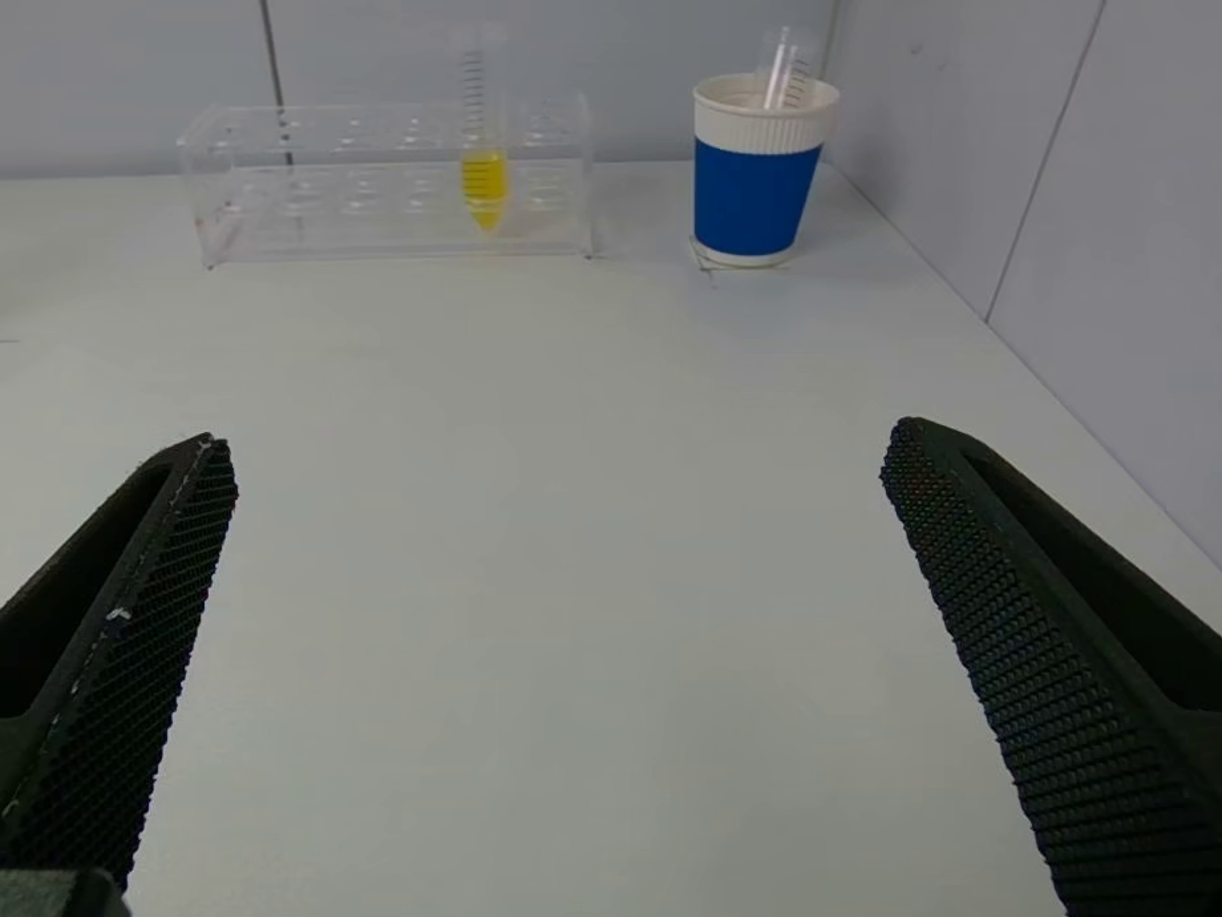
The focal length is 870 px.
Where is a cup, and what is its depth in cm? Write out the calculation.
Location: (755, 144)
Endpoints: (766, 109), (766, 265)
Apparent size = 265 - 109 = 156 px
True size ≈ 8.7 cm
Depth = focal length × true size / apparent size = 870 × 8.7 / 156 = 48.5 cm
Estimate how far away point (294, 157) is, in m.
0.672
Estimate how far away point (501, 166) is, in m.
0.499
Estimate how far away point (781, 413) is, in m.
0.379
